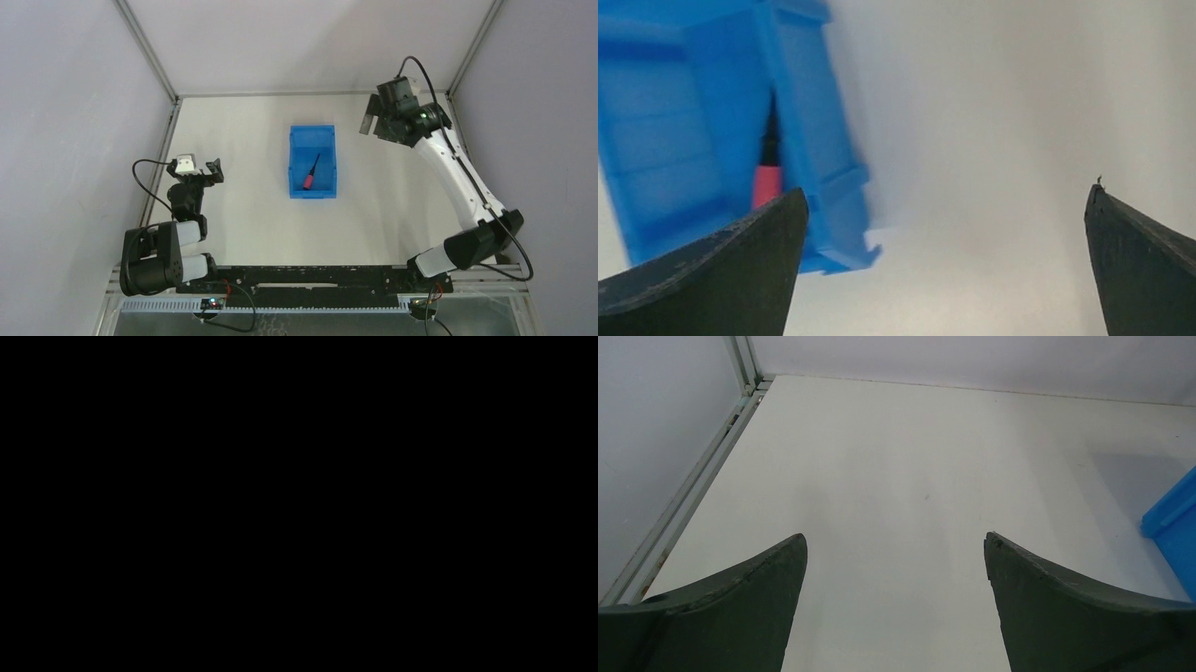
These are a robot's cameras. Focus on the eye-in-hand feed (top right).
(1) Current distance from fingertips to the bin at (655,99), in cm?
Solution: Right now, the bin at (655,99) is 33.3 cm from the gripper tips.
(2) Current distance from fingertips to the red handle at (765,177), in cm?
Solution: Right now, the red handle at (765,177) is 31.0 cm from the gripper tips.
